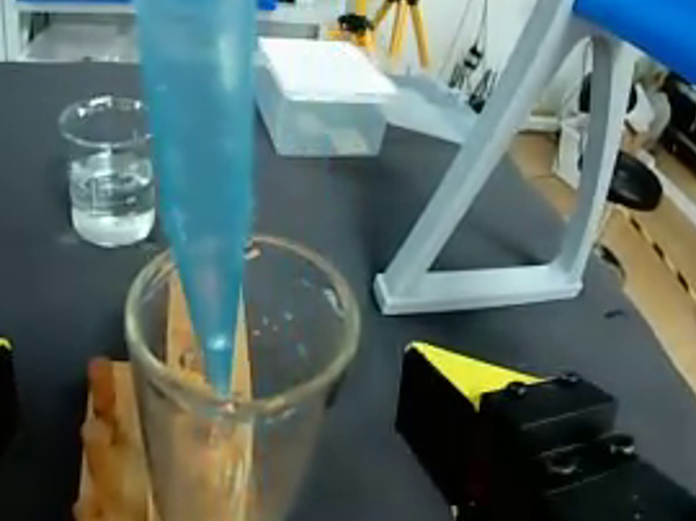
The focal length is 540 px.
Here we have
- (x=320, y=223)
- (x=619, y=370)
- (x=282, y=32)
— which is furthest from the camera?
(x=282, y=32)

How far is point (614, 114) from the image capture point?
29.5 centimetres

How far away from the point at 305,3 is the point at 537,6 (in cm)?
163.9

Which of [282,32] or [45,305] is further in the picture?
[282,32]

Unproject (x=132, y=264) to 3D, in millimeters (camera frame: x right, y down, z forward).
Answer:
(-137, 5, 330)

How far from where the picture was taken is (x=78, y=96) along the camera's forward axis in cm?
48.6

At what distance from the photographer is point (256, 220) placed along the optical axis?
0.394 meters

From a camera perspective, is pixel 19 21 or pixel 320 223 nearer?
pixel 320 223

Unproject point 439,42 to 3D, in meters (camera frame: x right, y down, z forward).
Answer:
(0.472, -1.003, 2.431)

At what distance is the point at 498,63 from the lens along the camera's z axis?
2.608 meters

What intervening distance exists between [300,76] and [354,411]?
11.74 inches

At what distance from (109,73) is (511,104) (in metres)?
0.462

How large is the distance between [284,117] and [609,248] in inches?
72.97

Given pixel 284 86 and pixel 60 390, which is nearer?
pixel 60 390

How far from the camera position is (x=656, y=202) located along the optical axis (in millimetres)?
1529

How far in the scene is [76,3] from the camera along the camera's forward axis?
137.1 cm

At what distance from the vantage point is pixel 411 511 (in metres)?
0.247

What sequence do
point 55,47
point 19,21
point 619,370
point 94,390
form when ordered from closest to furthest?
1. point 94,390
2. point 619,370
3. point 19,21
4. point 55,47

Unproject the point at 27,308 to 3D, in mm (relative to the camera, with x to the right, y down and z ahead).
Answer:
(-184, 34, 279)

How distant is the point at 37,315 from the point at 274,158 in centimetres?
25.0

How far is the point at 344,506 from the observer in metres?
0.243

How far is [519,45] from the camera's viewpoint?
262 millimetres

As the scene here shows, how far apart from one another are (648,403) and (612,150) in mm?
168
